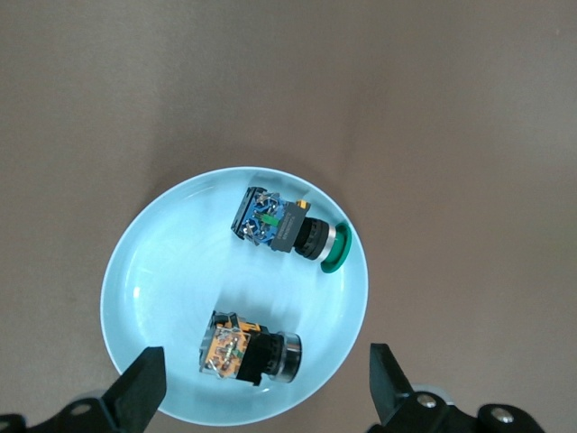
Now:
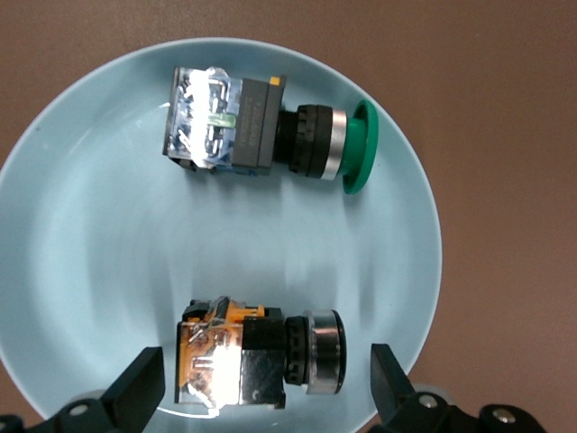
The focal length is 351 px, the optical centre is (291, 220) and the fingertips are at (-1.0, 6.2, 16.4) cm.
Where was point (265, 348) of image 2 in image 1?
[259, 349]
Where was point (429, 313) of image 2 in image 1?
[347, 348]
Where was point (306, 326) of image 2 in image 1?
[281, 341]
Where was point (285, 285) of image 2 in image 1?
[270, 313]
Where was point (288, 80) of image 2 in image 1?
[310, 206]
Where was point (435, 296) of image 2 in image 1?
[353, 339]
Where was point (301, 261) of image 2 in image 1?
[283, 301]
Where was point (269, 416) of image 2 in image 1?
[247, 389]
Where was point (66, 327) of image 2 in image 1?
[132, 311]
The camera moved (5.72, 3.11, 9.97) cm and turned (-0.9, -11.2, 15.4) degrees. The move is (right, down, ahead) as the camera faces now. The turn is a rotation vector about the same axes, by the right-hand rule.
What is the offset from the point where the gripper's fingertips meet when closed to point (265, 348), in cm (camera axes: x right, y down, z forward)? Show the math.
Match in image 1: (259, 349)
Lens distortion: small
With the camera's turn undone = (259, 349) rotated by (0.9, 11.2, -15.4) degrees = (362, 339)
Disparity in x = 362 - 265 = 97 px
Pixels from centre = 362 - 291 = 71 px
Depth = (focal length * move right - pixels from centre * move ahead) / disparity = (351 * 5.72 - 71 * 9.97) / 97 = (2007.72 - 707.87) / 97 = 1299.85 / 97 = 13.4 cm
Right of the camera = (x - centre x) * depth / focal length = (265 - 291) * 13.4 / 351 = -1.0 cm
Down from the camera = (y - centre y) * depth / focal length = (348 - 220) * 13.4 / 351 = 4.9 cm
From the fingertips = (right, down, depth) - fingertips = (-1.0, 4.9, 13.4) - (-1.0, 6.2, 16.4) = (0.0, -1.3, -3.0) cm
Would closing now pinch that exact spot? maybe
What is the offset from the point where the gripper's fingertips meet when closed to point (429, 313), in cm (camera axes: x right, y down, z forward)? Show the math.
Match in image 1: (347, 348)
Lens distortion: small
With the camera's turn undone = (347, 348) rotated by (0.9, 11.2, -15.4) degrees = (453, 320)
Disparity in x = 453 - 429 = 24 px
Pixels from centre = 453 - 291 = 162 px
Depth = (focal length * move right - pixels from centre * move ahead) / disparity = (351 * 5.72 - 162 * 9.97) / 24 = (2007.72 - 1615.14) / 24 = 392.58 / 24 = 16.4 cm
Right of the camera = (x - centre x) * depth / focal length = (429 - 291) * 16.4 / 351 = 6.4 cm
Down from the camera = (y - centre y) * depth / focal length = (313 - 220) * 16.4 / 351 = 4.3 cm
From the fingertips = (right, down, depth) - fingertips = (6.4, 4.3, 16.4) - (-1.0, 6.2, 16.4) = (7.4, -1.9, 0.0) cm
Would closing now pinch that exact spot? no
